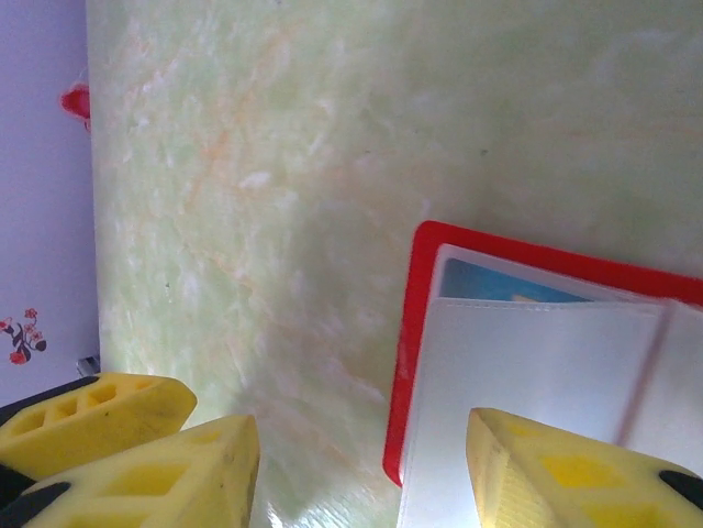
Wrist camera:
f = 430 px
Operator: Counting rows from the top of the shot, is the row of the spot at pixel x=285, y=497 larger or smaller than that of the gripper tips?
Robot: larger
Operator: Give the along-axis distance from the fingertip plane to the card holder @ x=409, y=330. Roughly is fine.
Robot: 0.07 m
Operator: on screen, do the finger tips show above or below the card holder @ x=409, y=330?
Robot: below
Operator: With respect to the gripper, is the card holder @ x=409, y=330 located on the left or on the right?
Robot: right
